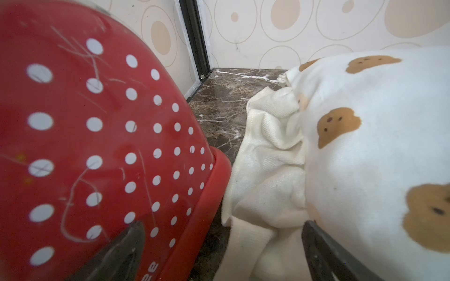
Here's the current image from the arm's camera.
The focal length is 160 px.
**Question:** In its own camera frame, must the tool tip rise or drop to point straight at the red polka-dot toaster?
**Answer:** up

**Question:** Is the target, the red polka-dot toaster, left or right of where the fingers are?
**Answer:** left

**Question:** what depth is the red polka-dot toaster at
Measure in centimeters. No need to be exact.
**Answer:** around 8cm

